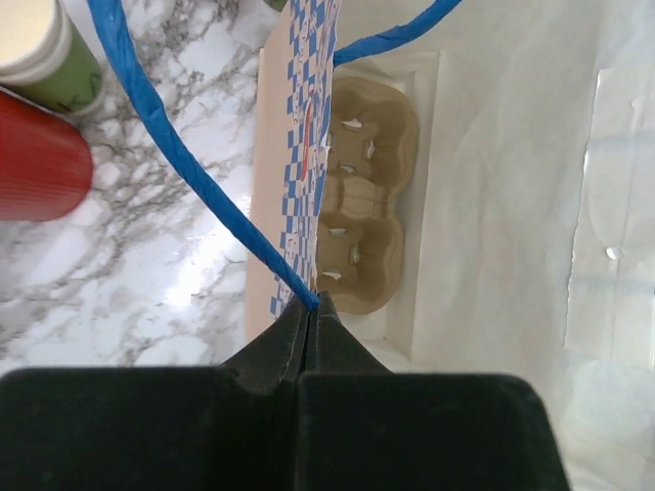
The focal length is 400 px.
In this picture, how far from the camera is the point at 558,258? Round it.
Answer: 35 centimetres
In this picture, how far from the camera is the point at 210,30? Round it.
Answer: 40 centimetres
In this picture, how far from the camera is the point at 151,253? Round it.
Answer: 41 centimetres
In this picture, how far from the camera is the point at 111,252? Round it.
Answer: 40 centimetres
